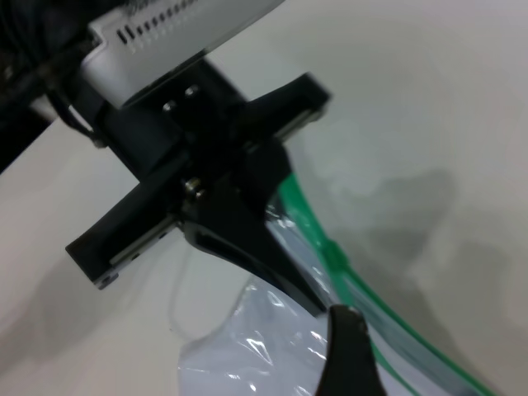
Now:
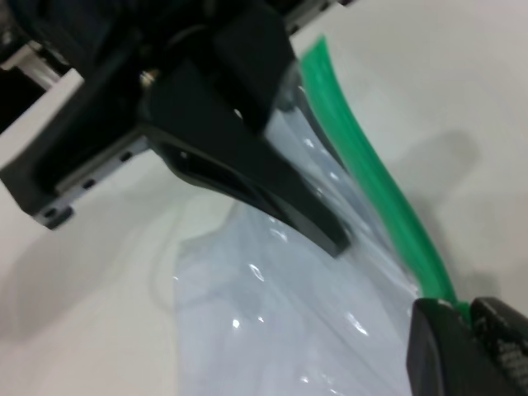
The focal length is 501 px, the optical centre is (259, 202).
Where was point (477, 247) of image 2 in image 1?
[446, 253]
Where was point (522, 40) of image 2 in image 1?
[482, 79]
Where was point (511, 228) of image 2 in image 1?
[473, 235]
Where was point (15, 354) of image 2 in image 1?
[54, 362]
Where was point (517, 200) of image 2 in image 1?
[478, 212]
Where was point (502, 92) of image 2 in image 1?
[466, 123]
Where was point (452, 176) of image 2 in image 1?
[426, 194]
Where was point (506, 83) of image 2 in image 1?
[469, 116]
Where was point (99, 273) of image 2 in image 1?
[127, 288]
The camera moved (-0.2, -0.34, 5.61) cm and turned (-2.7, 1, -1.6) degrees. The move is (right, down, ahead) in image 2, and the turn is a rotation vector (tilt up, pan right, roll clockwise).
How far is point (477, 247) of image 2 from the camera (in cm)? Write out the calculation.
Same point in image 1: (446, 253)
Lens distortion: small
Without the rotation = (446, 253) rotated by (2.7, -1, 1.6) degrees = (434, 234)
Parallax in x = 434 − 477 = -43 px
Pixels from centre = 434 − 259 = 175 px
Depth = (focal length × move right − pixels from centre × move ahead) ÷ parallax = (501 × (-0.2) − 175 × 5.61) ÷ (-43) = (-100.2 − 981.75) ÷ (-43) = -1081.95 ÷ (-43) = 25.2 cm
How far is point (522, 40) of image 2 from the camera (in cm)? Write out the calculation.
Same point in image 1: (482, 79)
Lens distortion: small
Without the rotation = (482, 79) rotated by (2.7, -1, 1.6) degrees = (478, 61)
Parallax in x = 478 − 522 = -44 px
Pixels from centre = 478 − 259 = 219 px
Depth = (focal length × move right − pixels from centre × move ahead) ÷ parallax = (501 × (-0.2) − 219 × 5.61) ÷ (-44) = (-100.2 − 1228.59) ÷ (-44) = -1328.79 ÷ (-44) = 30.2 cm
